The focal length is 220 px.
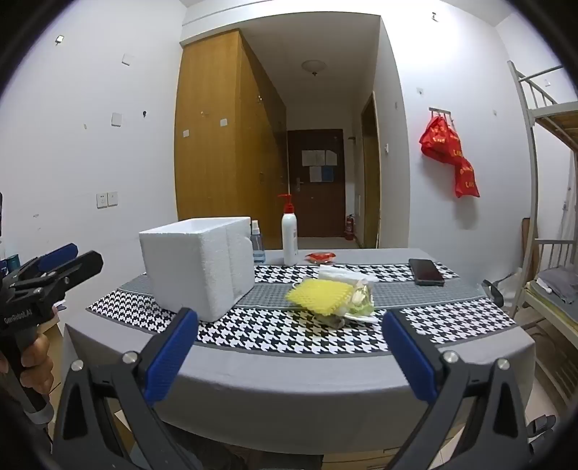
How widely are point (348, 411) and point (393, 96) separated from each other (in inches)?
77.19

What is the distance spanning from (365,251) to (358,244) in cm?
285.2

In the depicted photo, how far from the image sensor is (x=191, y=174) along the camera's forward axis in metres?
1.65

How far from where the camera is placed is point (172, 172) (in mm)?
1632

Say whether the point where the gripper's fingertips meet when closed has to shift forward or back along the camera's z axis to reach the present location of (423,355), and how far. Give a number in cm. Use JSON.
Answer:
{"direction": "back", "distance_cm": 6.3}

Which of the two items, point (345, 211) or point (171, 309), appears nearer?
point (171, 309)

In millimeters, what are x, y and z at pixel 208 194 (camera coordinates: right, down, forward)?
(-656, -414, 1675)

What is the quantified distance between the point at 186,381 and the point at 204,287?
15.5cm

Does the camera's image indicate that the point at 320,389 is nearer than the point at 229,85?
Yes

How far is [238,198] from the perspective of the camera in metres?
1.67

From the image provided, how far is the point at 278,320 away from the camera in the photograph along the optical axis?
367 mm

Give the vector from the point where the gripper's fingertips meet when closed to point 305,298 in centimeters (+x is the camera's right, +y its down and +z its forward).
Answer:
(2.5, 5.0, 23.0)

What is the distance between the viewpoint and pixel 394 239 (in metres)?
1.72

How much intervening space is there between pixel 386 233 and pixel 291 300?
1850mm

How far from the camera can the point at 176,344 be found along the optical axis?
0.261 feet

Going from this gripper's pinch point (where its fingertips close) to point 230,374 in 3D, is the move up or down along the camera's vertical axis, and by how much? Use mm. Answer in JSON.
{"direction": "down", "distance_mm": 127}

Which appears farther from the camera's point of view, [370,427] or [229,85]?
[229,85]

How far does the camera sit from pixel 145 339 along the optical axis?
0.964ft

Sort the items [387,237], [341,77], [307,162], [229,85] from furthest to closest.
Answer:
[307,162], [341,77], [387,237], [229,85]

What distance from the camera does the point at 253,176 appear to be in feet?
6.66

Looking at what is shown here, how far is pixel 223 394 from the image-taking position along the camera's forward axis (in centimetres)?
22.6

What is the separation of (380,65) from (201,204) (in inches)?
82.29

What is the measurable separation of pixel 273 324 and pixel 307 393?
0.16 m

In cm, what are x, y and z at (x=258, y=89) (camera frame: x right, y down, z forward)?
(-34.4, -171.2, 197.5)

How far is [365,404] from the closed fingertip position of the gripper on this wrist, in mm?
191

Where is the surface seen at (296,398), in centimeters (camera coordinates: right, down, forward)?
(0.8, 17.8, 21.4)

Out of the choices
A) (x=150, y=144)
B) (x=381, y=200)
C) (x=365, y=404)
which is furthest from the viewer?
(x=381, y=200)
